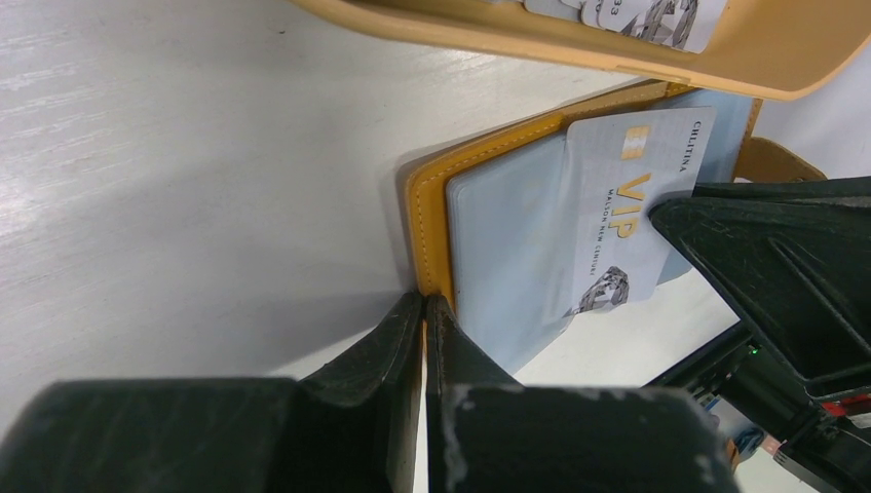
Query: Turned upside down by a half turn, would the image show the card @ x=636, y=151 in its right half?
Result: no
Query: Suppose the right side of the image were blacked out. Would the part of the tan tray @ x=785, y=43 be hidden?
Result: yes
